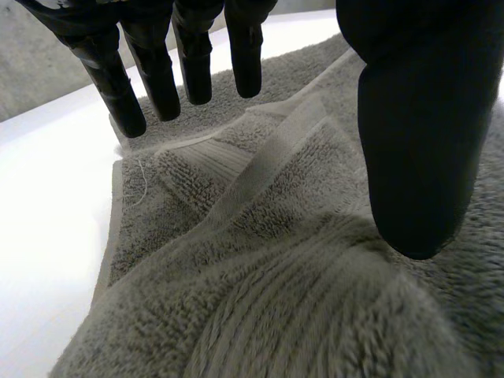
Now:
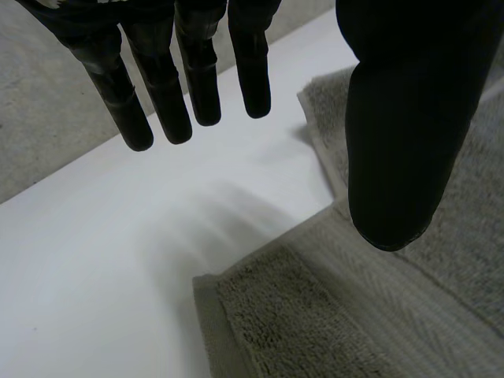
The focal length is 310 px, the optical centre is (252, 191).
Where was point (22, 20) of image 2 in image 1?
out of view
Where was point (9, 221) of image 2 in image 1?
out of view
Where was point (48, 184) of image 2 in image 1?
out of view
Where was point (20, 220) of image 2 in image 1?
out of view
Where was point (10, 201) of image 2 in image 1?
out of view
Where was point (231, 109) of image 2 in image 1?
[84, 119]
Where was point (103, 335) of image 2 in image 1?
out of view
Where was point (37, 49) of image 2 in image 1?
out of view
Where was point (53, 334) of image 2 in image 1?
out of view
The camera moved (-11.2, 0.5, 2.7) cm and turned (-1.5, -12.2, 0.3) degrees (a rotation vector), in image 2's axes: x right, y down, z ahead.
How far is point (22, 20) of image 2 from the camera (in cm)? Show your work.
In image 1: out of view, so can't triangulate
Estimated depth ≈ 45.6 cm
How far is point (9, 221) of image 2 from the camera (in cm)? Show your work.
In image 1: out of view, so can't triangulate
Estimated depth ≈ 42.5 cm
